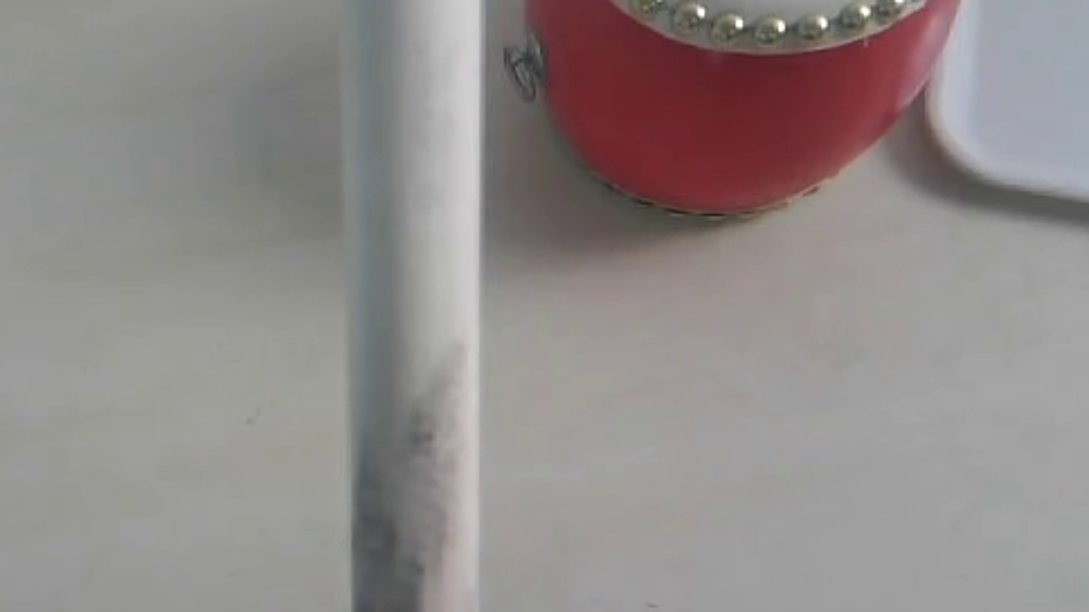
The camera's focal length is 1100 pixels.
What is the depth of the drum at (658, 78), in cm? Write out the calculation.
Physical size ≈ 13.3 cm
Endpoints: (514, 78), (928, 78)
Apparent size = 928 - 514 = 414 px
Distance = focal length * physical size / apparent size = 1100 * 13.3 / 414 = 35.3 cm
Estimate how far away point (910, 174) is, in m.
0.404
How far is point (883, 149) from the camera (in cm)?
40.9
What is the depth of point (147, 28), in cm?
45.1
